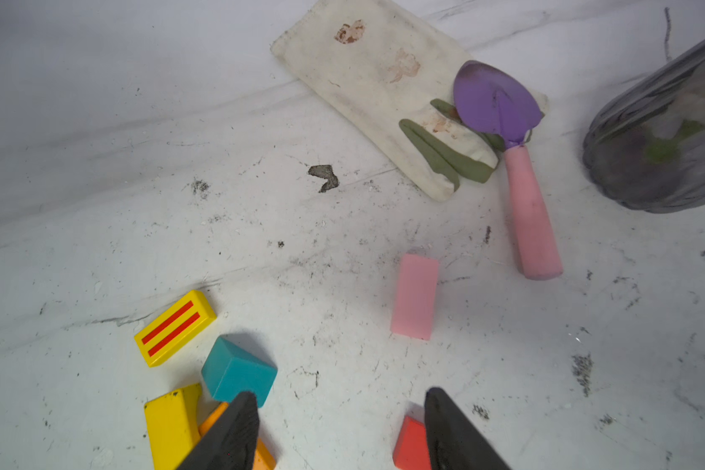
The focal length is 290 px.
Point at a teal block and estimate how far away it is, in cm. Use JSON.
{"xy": [234, 373], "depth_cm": 20.8}
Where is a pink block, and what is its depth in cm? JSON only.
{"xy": [414, 308], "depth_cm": 22.1}
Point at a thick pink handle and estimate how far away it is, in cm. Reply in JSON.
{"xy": [540, 259], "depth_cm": 21.6}
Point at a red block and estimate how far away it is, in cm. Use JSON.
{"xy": [411, 454], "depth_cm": 19.7}
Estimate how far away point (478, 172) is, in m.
0.254
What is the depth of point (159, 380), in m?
0.234
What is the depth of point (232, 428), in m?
0.076
